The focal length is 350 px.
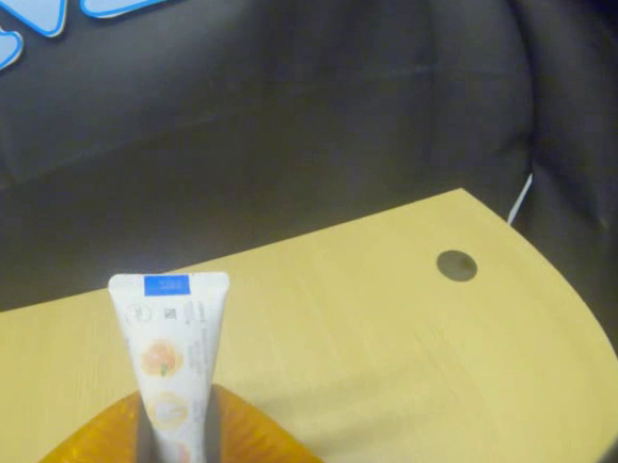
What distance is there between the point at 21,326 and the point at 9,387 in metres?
0.114

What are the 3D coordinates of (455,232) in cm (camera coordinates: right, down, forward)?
(21.7, -0.2, 46.7)

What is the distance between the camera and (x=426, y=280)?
396 millimetres

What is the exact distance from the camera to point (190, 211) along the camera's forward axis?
1.382 ft

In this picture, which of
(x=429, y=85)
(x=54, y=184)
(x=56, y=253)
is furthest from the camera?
(x=429, y=85)

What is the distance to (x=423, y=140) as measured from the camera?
528 mm

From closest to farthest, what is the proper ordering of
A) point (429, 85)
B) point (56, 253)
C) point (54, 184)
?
point (54, 184)
point (56, 253)
point (429, 85)

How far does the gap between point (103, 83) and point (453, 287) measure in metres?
0.479

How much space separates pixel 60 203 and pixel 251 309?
0.936 feet

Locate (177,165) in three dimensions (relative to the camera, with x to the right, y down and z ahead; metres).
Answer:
(-0.154, -0.092, 0.385)

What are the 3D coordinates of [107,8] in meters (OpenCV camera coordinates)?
(-0.183, -0.291, 0.254)

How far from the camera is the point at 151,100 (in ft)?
1.092

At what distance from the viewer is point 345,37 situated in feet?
1.286

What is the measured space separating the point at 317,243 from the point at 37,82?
419 millimetres

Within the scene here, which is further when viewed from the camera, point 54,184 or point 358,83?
point 358,83

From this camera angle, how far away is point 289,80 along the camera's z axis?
0.389 metres

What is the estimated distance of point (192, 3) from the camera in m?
0.290

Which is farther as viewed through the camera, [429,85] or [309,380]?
[429,85]

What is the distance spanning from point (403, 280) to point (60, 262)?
1.506 feet

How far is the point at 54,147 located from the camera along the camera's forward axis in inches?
12.21

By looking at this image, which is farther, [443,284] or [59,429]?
[443,284]

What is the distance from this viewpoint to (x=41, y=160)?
12.19 inches

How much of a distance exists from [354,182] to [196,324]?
0.428 meters
